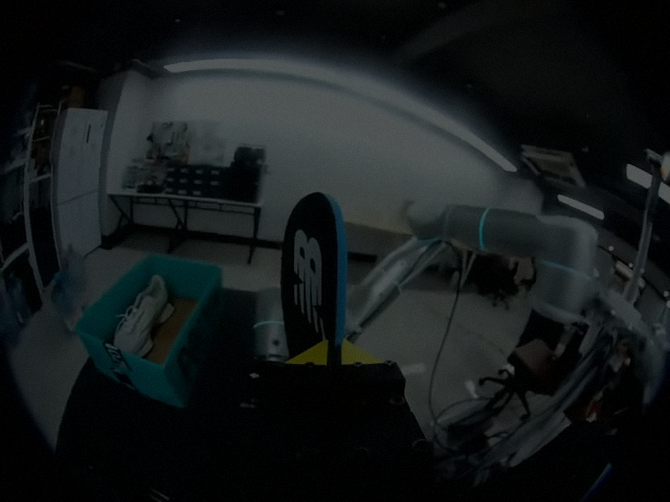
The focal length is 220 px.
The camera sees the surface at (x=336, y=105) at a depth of 2.5 metres.
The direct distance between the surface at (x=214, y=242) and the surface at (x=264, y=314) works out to 2.9 metres.
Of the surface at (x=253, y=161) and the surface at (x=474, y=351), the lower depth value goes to the surface at (x=474, y=351).
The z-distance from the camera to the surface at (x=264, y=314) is 0.5 metres.
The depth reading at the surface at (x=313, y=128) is 2.5 metres.
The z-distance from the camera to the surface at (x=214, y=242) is 2.9 metres.
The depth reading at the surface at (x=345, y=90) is 2.4 metres.
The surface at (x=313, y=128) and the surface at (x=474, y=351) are 3.3 metres apart.
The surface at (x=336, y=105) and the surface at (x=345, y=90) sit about 0.3 metres from each other.
